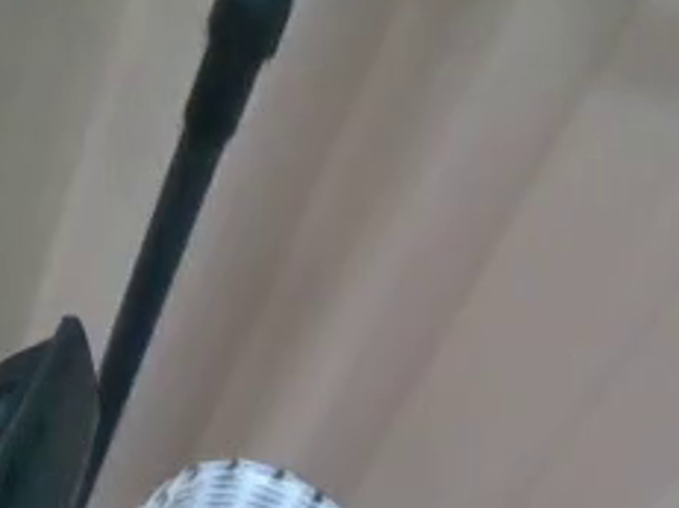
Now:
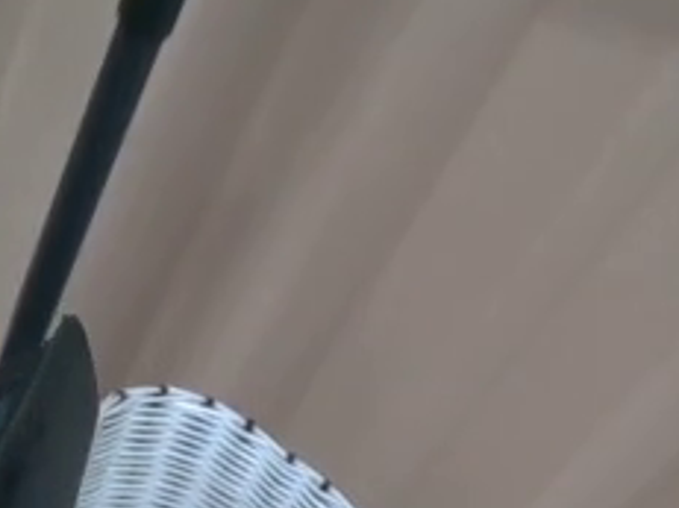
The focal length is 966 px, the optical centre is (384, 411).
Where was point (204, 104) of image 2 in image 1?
[269, 187]
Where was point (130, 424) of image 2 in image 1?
[203, 497]
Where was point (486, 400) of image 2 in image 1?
[552, 464]
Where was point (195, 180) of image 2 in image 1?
[262, 259]
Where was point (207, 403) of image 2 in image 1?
[277, 474]
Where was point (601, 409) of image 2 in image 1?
[668, 470]
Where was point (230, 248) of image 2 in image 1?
[296, 322]
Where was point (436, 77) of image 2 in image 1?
[493, 153]
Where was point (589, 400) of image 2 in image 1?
[656, 461]
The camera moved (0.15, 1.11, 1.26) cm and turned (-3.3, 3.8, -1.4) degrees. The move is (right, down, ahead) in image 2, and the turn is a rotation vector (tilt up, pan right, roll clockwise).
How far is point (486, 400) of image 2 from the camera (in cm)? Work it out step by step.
Match in image 1: (552, 464)
Lens distortion: small
Without the rotation = (552, 464) rotated by (3.3, -3.8, 1.4) degrees = (486, 411)
Disparity in y = 411 - 400 = 11 px
Pixels from centre = 411 - 411 = 0 px
Depth = (focal length × move down - pixels from centre × move ahead) / disparity = (966 × 1.11 - 0 × 1.26) / 11 = (1072.26 - 0) / 11 = 1072.26 / 11 = 97.5 cm
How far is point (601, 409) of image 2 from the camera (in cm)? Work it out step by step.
Match in image 1: (668, 470)
Lens distortion: small
Without the rotation = (668, 470) rotated by (3.3, -3.8, 1.4) degrees = (598, 420)
Disparity in y = 420 - 409 = 11 px
Pixels from centre = 420 - 411 = 9 px
Depth = (focal length × move down - pixels from centre × move ahead) / disparity = (966 × 1.11 - 9 × 1.26) / 11 = (1072.26 - 11.34) / 11 = 1060.92 / 11 = 96.4 cm
